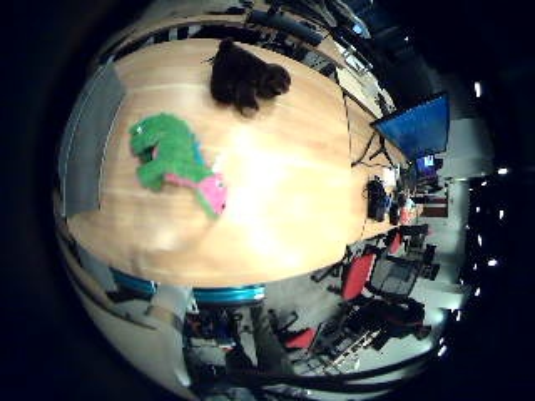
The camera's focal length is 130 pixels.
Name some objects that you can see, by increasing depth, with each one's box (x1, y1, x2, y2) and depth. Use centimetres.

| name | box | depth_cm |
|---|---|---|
| dark brown plush toy | [211, 38, 291, 114] | 21.1 |
| red chair | [341, 254, 376, 301] | 86.1 |

